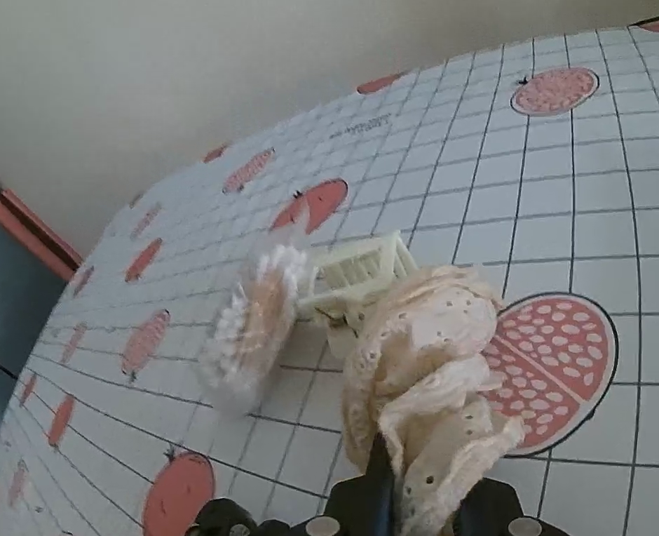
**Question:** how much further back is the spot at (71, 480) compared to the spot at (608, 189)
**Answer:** ~13.7 cm

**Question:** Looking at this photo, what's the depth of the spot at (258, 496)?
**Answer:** ~18.1 cm

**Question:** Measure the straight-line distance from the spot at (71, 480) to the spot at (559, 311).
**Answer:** ~40.6 cm

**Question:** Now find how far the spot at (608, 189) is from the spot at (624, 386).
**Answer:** ~10.4 cm

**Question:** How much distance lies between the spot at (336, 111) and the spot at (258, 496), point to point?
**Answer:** ~36.8 cm

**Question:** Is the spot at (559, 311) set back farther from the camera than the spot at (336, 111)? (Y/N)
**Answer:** N

